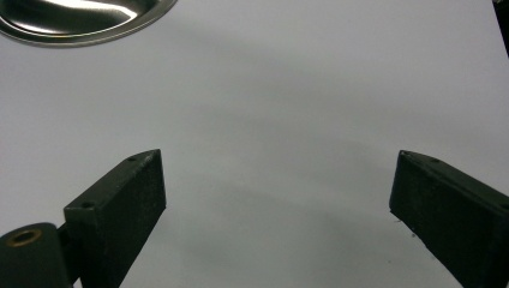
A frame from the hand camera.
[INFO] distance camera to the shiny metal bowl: 6.9 inches.
